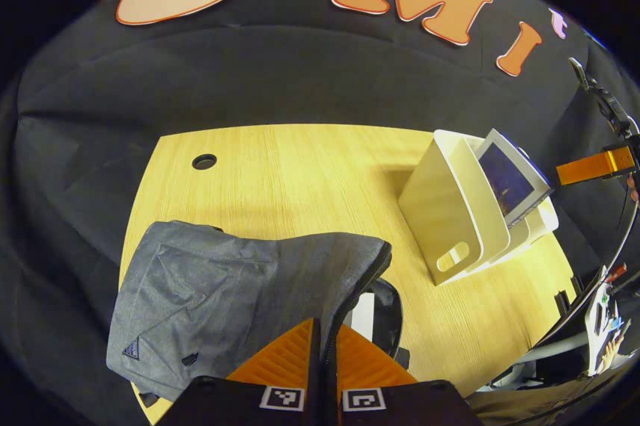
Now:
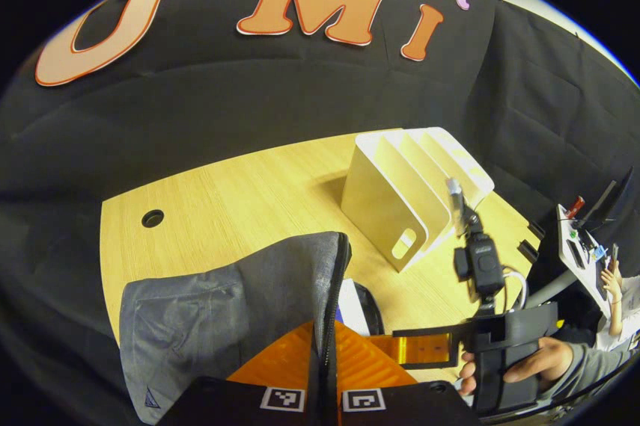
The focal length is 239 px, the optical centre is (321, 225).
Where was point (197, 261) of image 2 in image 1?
[235, 214]
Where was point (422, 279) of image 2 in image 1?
[456, 299]
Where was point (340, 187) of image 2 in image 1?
[404, 180]
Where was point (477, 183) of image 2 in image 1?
[544, 218]
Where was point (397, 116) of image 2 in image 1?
[479, 126]
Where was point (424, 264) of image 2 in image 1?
[464, 284]
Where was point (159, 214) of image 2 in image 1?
[212, 159]
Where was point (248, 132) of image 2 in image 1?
[326, 103]
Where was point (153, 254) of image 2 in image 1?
[193, 196]
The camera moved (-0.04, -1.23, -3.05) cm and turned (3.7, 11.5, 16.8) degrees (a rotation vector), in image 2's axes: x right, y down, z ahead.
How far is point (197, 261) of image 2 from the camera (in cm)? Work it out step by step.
In image 1: (235, 214)
Lens distortion: too large to triangulate
Depth by eye ≈ 39.5 cm
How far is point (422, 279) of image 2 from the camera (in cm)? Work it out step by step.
In image 1: (456, 299)
Lens distortion: too large to triangulate
Depth by eye ≈ 44.1 cm
